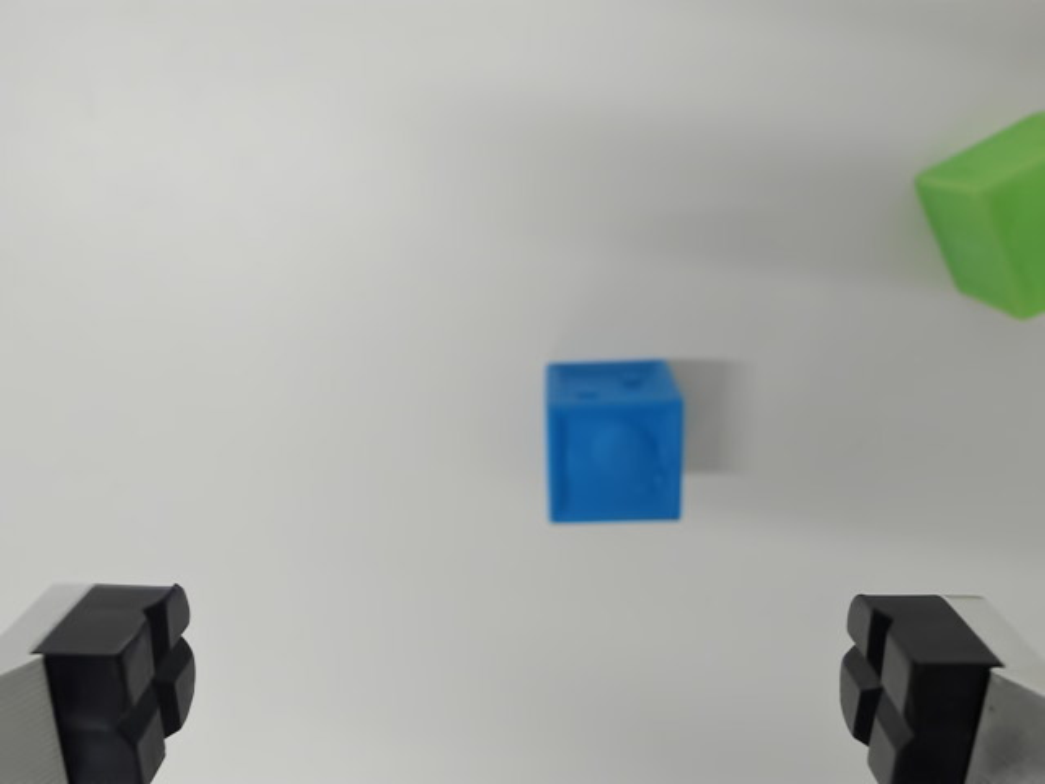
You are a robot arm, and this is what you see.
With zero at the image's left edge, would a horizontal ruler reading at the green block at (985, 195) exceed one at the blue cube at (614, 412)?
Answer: yes
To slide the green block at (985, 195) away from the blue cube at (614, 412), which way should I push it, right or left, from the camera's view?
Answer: right
